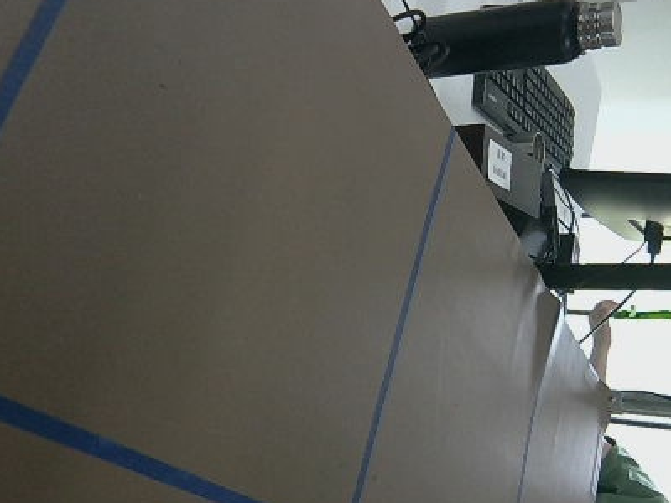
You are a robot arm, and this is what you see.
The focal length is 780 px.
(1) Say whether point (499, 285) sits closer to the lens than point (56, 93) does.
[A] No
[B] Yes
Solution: A
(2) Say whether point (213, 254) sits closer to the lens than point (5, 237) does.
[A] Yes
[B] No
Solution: B
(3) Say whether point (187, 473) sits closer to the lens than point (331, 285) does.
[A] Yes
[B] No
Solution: A
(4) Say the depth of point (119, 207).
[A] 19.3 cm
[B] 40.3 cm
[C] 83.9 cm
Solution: B
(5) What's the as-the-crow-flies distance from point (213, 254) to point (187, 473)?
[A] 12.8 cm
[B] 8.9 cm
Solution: A
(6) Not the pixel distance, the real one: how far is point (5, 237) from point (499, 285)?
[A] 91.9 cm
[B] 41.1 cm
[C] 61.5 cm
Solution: C
